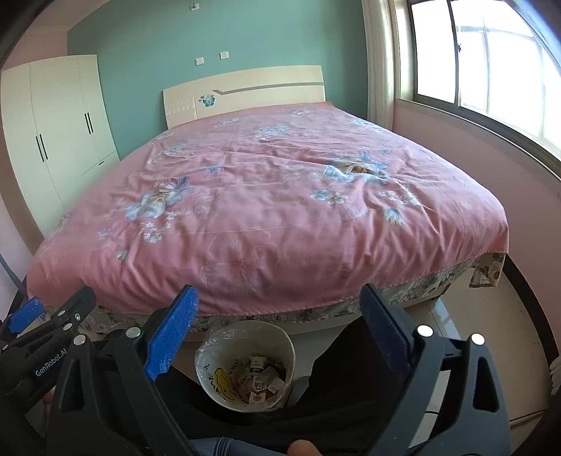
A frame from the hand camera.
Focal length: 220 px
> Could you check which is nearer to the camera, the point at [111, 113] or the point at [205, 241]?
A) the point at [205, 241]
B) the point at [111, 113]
A) the point at [205, 241]
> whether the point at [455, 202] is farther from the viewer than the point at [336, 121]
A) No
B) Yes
A) No
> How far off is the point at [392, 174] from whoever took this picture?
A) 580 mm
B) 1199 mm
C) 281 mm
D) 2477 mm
A) 580 mm
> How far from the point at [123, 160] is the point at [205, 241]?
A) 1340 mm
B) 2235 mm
A) 1340 mm
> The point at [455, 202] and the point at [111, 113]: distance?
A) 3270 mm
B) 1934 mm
A) 3270 mm
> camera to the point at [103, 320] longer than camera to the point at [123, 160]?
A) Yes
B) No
B) No
